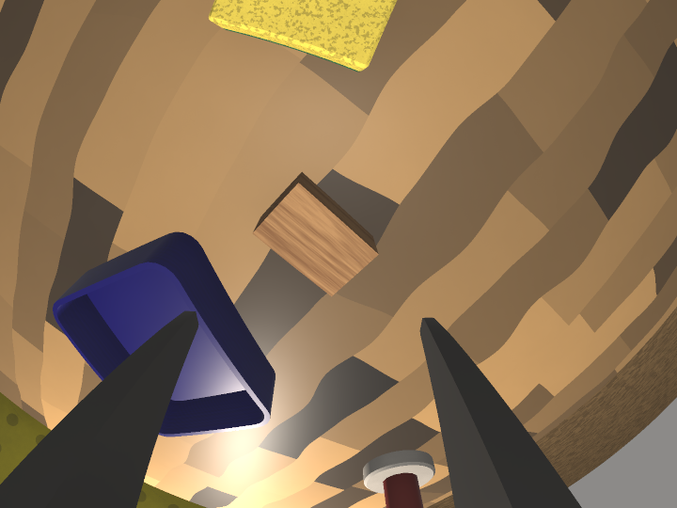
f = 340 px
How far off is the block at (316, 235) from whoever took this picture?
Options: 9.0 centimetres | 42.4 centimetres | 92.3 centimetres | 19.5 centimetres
19.5 centimetres
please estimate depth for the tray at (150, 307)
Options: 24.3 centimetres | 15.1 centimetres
24.3 centimetres
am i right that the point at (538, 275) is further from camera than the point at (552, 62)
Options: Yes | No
Yes
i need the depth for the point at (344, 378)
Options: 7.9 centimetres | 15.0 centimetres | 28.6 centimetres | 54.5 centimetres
28.6 centimetres
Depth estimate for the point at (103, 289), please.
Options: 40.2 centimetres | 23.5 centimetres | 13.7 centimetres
23.5 centimetres
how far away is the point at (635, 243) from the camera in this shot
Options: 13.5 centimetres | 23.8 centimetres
23.8 centimetres
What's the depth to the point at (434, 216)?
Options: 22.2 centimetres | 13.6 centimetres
22.2 centimetres
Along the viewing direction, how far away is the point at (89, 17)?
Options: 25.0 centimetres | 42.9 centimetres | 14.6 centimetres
14.6 centimetres
